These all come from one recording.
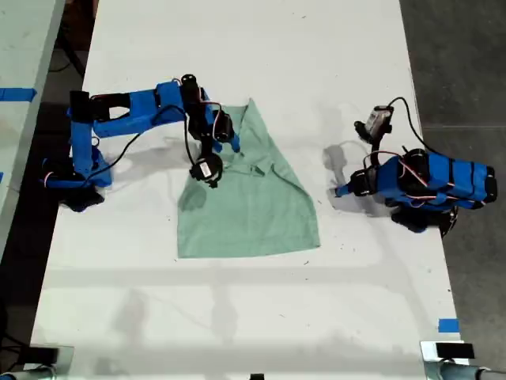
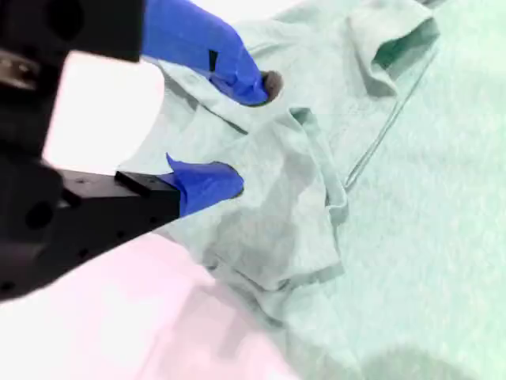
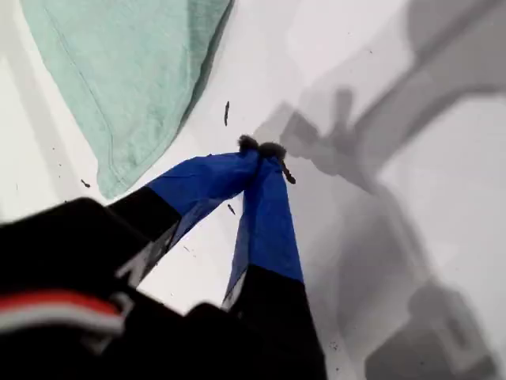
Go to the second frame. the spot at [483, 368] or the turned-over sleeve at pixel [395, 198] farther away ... The turned-over sleeve at pixel [395, 198]
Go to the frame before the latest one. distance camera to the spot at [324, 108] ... 18.6 cm
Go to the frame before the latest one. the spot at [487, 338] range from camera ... 12.6 cm
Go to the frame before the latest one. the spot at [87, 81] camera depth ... 37.3 cm
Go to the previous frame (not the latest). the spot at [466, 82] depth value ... 15.9 cm
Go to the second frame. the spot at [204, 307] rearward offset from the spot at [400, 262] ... 5.8 cm
